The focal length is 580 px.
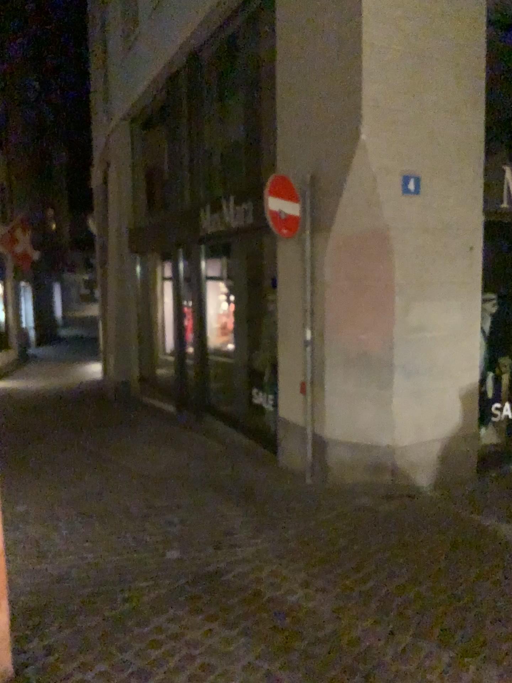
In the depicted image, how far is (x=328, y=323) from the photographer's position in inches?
193

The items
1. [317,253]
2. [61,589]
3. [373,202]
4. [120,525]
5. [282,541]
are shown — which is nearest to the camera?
[61,589]

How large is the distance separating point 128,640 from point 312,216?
11.5ft

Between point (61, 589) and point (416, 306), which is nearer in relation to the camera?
point (61, 589)

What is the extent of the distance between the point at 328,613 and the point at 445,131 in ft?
12.1

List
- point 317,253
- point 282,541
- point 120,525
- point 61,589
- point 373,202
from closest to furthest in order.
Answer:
1. point 61,589
2. point 282,541
3. point 120,525
4. point 373,202
5. point 317,253

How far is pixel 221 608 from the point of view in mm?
2975

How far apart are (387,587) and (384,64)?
365 centimetres

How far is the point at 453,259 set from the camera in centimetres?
483

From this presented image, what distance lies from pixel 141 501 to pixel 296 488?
1283 mm

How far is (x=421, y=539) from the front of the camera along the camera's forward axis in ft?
12.7

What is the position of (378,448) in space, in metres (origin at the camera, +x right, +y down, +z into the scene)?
(1.02, 0.94, 4.75)

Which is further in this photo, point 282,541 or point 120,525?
point 120,525

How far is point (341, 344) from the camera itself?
191 inches

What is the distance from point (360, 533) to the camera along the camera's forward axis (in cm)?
392

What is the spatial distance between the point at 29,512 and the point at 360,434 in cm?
272

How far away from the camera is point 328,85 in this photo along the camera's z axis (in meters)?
4.56

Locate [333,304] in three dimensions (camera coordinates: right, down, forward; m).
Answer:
(0.66, -0.25, 4.86)

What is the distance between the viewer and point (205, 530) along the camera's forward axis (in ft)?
13.1

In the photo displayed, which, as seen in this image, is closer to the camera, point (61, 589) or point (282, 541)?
point (61, 589)

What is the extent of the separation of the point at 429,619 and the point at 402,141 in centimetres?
336

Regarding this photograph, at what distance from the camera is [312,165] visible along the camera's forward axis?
4.87 meters

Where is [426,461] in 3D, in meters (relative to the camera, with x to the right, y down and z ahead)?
(1.43, 1.06, 4.79)
